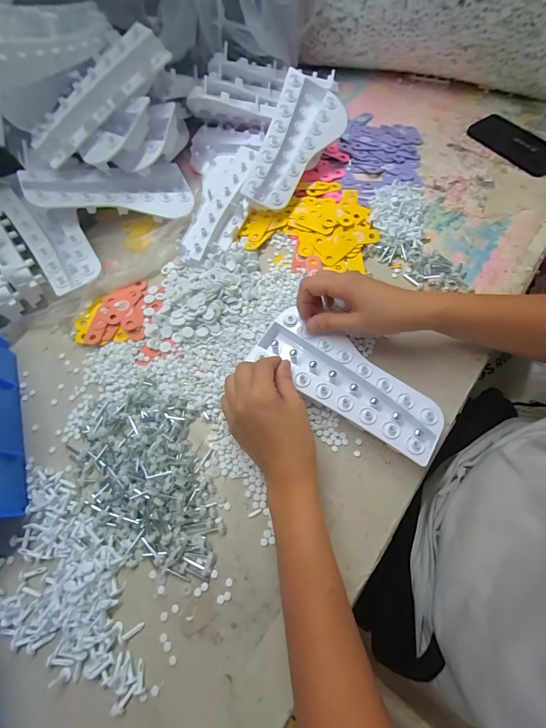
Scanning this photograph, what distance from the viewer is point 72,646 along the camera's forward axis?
30.0cm

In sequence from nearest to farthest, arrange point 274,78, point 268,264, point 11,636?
point 11,636 < point 268,264 < point 274,78

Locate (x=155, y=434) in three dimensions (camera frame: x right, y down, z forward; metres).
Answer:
(-0.137, 0.082, 0.366)

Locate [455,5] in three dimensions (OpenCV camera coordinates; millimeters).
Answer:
(305, -600, 525)

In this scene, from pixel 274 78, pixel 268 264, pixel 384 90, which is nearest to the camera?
pixel 268 264

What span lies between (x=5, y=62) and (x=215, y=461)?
0.523 meters

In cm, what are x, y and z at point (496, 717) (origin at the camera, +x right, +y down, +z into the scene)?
(14.4, 22.8, 20.2)

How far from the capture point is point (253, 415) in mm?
297

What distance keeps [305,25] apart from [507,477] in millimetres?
861

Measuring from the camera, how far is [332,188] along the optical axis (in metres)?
0.531

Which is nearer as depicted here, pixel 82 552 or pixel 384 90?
pixel 82 552

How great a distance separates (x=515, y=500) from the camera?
304 millimetres

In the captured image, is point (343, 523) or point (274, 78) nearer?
point (343, 523)

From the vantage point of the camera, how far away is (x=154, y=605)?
315 millimetres

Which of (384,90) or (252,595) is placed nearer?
(252,595)

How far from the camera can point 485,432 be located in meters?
0.453

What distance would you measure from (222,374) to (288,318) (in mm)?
112

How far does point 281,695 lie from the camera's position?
28.2 cm

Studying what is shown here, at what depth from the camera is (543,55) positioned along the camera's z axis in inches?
22.07

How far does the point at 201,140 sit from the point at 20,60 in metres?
0.257

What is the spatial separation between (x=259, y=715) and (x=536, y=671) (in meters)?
0.227

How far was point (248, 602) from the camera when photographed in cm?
31.1

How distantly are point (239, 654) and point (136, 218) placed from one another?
58.7cm
